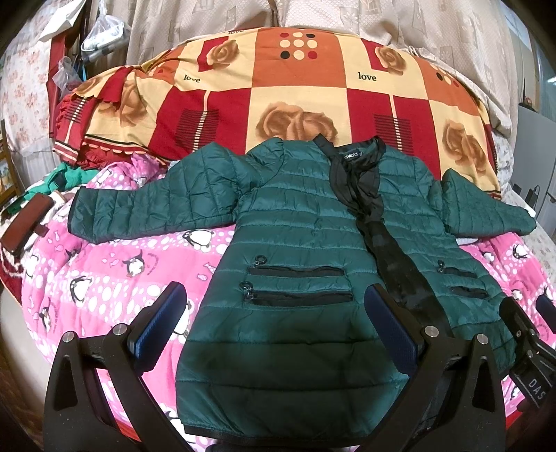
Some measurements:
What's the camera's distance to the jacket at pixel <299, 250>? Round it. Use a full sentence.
In camera coordinates, the jacket at pixel <299, 250> has a depth of 27 cm.
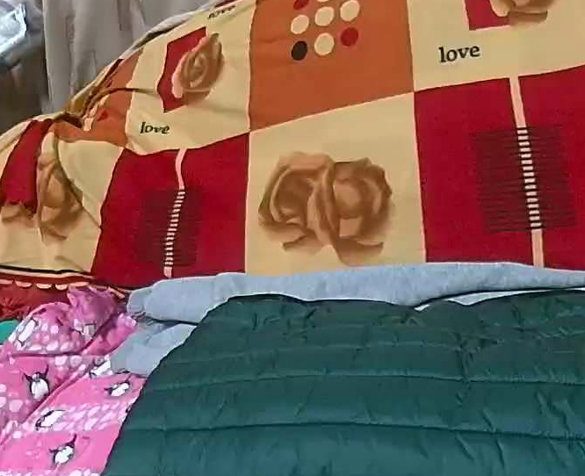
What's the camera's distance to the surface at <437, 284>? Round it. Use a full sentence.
In camera coordinates, the surface at <437, 284> has a depth of 62 cm.
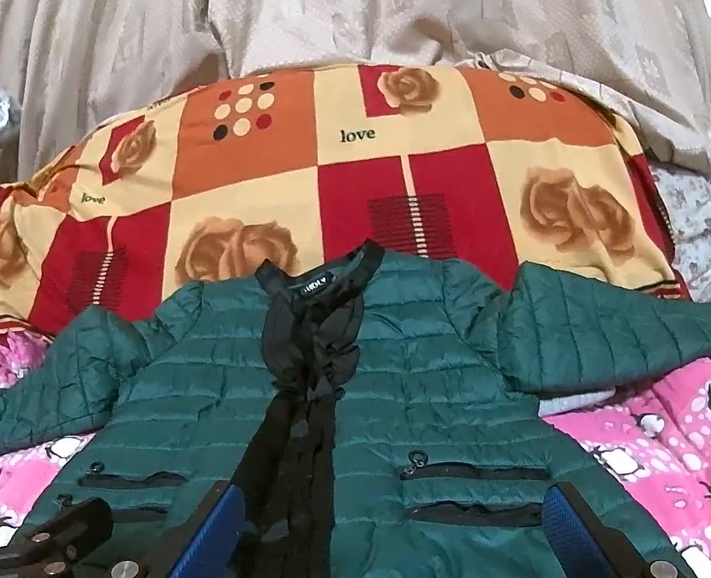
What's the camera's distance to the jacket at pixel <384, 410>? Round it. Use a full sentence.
In camera coordinates, the jacket at pixel <384, 410> has a depth of 35 cm.
